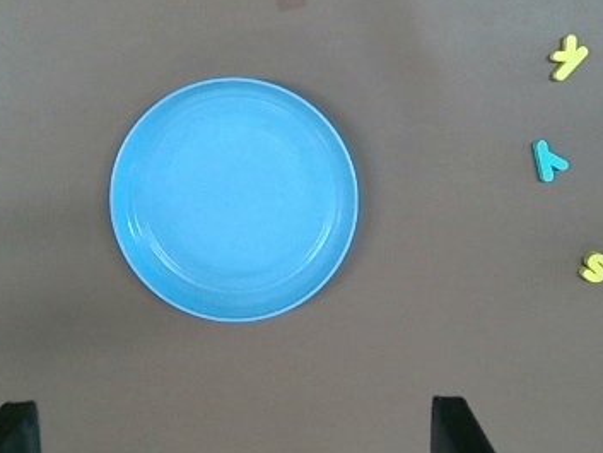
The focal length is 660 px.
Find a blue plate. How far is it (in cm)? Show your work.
Pixel: (236, 199)
Endpoints: (179, 90), (289, 310)
Span in pixels = √((289 - 179)² + (310 - 90)²) = 246 px
True span ≈ 20.0 cm
Distance from the camera = focal length × true span / span in pixels = 660 × 20.0 / 246 = 53.7 cm
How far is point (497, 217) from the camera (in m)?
0.555
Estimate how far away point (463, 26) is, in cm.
53.7
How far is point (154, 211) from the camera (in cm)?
54.7
